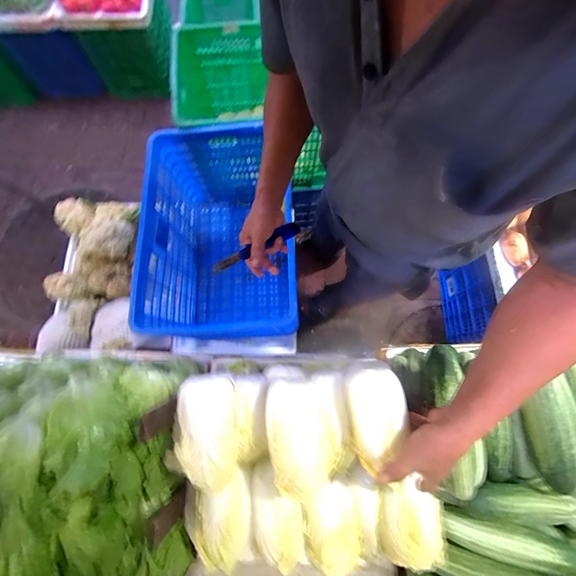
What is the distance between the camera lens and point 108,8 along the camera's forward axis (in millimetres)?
1249

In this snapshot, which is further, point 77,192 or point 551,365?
point 77,192

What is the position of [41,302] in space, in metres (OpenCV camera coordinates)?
(-1.292, 0.076, 1.366)

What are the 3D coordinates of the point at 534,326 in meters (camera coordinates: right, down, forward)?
(0.292, 0.046, 0.308)

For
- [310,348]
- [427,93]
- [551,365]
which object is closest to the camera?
[427,93]

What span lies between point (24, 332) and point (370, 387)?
168.6cm

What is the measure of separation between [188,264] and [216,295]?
15.3 centimetres

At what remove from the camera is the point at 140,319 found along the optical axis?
0.653 meters

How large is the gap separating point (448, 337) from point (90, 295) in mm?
1500

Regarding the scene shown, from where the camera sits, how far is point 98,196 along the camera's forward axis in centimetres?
140.6

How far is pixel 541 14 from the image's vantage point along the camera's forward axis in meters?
0.126

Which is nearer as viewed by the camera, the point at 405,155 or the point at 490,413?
the point at 405,155

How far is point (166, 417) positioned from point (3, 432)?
24.6cm

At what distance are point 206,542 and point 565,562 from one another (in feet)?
1.898

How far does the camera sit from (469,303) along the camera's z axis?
44.48 inches

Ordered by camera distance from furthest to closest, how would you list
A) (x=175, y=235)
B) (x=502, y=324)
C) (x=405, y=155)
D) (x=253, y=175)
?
(x=253, y=175), (x=175, y=235), (x=502, y=324), (x=405, y=155)

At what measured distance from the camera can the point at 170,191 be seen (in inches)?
33.15

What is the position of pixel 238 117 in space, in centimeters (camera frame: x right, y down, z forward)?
(-21.2, -72.9, 111.5)

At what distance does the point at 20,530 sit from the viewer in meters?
0.400

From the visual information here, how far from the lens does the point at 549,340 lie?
0.296 meters

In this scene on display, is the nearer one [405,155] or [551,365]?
[405,155]

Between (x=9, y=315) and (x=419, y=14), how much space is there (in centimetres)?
188.4

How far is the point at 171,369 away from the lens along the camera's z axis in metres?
0.640
